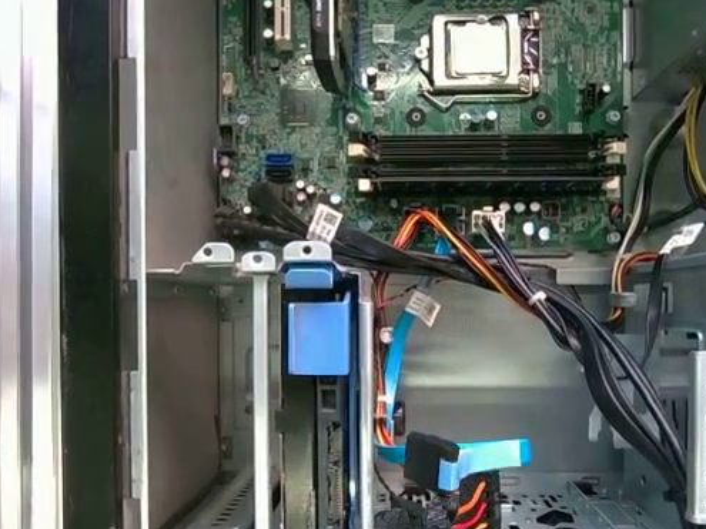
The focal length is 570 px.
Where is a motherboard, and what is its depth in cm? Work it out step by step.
Pixel: (390, 89)
Edge pixels: (220, 108), (623, 108)
Apparent size = 623 - 220 = 403 px
Real size ≈ 24.5 cm
Depth = focal length × real size / apparent size = 570 × 24.5 / 403 = 34.7 cm
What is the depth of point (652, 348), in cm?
27.2
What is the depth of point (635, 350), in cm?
28.7
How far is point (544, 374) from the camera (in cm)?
35.9
